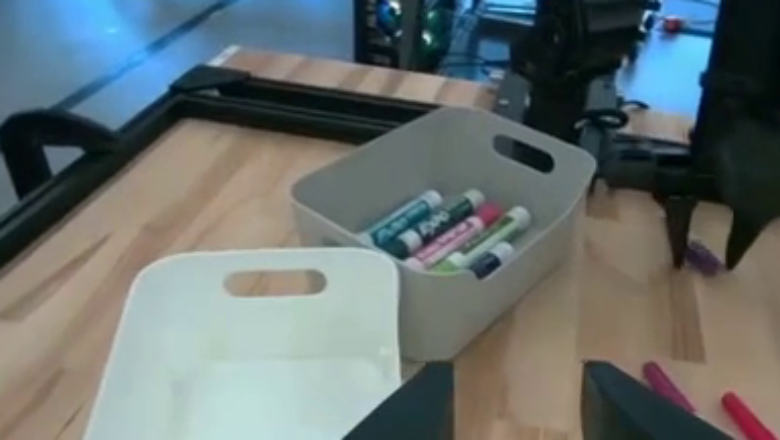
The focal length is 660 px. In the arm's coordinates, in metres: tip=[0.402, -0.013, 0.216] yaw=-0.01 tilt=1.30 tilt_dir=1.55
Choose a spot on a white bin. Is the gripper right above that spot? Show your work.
White bin: at (246, 380)
Going straight down, the gripper lands: below the picture
Gap right in the picture ≈ -0.136 m
Gap up in the picture ≈ 0.211 m
Picture right, in the arm's axes = (cos(yaw), sin(yaw)) = (cos(-0.01), sin(-0.01)) = (1.000, -0.010)
Picture up, in the arm's axes = (-sin(yaw), cos(yaw)) = (0.010, 1.000)
Move = gap right × picture right + gap up × picture up = -0.136 × (1.000, -0.010) + 0.211 × (0.010, 1.000) = (-0.134, 0.212) m
Goal = tip + move = (0.402, -0.013) + (-0.134, 0.212) = (0.268, 0.199) m
Distance to move = √((-0.134)² + 0.212²) = 0.251 m
Lined up (within 0.02 m)? 0.251 ≥ 0.02, so no
